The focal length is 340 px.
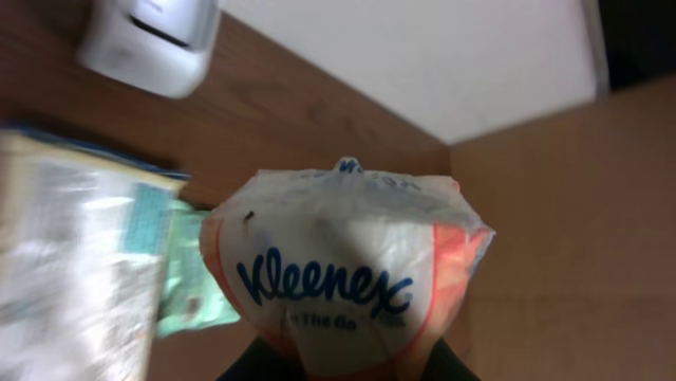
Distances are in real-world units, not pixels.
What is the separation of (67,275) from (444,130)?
0.794 metres

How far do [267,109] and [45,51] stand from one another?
23.1 centimetres

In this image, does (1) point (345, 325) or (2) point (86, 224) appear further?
(2) point (86, 224)

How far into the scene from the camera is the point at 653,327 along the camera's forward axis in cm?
62.6

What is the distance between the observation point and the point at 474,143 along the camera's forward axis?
901 millimetres

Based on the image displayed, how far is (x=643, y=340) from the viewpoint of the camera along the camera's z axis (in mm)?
632

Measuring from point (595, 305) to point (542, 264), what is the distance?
0.390 feet

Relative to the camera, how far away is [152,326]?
283mm

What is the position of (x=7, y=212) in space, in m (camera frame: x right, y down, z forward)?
(-0.218, 0.014, 0.223)

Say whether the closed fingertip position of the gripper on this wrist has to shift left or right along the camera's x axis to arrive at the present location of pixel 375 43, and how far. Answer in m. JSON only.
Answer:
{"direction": "right", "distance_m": 0.055}

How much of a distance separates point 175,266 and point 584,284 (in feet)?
2.528

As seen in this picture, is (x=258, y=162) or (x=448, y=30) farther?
(x=448, y=30)

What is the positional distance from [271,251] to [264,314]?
13 millimetres

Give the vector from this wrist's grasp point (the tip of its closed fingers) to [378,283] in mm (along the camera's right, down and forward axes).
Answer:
(8, -16, -31)

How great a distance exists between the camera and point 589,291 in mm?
694

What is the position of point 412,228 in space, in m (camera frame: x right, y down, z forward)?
(0.014, 0.007, 0.066)

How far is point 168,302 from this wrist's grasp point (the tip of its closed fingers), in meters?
0.276

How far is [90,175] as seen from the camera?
0.852 feet

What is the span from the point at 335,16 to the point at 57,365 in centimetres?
45.4

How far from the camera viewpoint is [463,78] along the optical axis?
63.3cm

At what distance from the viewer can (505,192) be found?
0.833 m

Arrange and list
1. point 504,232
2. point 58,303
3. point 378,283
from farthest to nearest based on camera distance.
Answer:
1. point 504,232
2. point 58,303
3. point 378,283

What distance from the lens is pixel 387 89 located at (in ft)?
2.129

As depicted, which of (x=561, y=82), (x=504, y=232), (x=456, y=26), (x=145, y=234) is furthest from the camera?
(x=504, y=232)

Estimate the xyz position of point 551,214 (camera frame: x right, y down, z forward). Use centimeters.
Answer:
(47.3, 5.2, 75.9)

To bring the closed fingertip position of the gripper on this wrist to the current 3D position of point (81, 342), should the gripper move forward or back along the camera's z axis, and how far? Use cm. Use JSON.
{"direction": "forward", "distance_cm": 14.3}

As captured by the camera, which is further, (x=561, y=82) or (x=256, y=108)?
(x=561, y=82)
